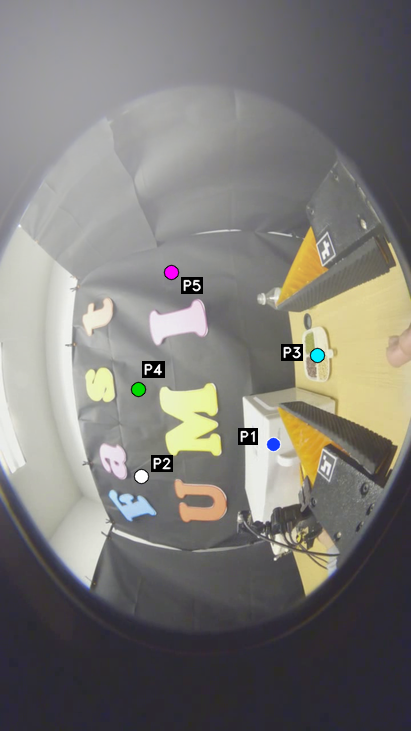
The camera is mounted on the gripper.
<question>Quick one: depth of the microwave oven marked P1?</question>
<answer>About 349 mm.</answer>
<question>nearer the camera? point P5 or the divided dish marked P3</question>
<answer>The divided dish marked P3.</answer>
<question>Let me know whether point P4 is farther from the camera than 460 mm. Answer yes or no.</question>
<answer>Yes.</answer>
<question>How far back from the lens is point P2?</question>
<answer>About 803 mm.</answer>
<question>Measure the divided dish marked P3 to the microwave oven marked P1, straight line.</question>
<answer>About 314 mm.</answer>
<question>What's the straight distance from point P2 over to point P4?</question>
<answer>About 499 mm.</answer>
